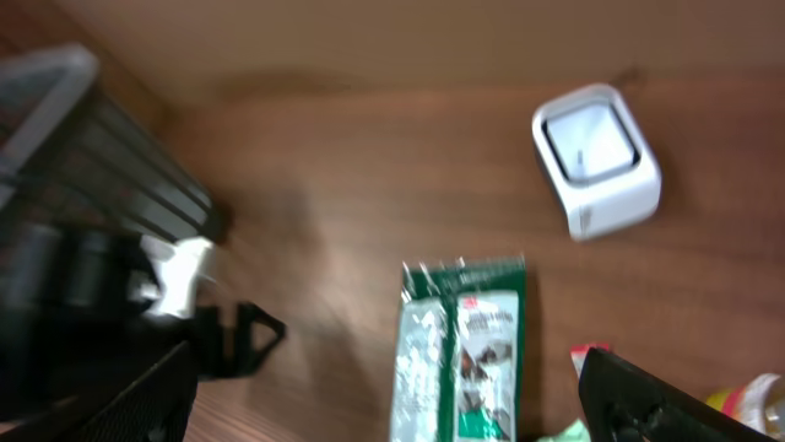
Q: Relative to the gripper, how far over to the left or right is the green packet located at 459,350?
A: Right 6.8 centimeters.
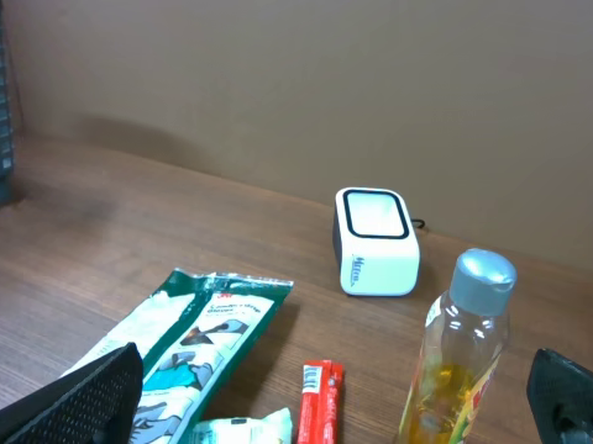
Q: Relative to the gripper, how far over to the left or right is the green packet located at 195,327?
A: Left 12.1 centimeters.
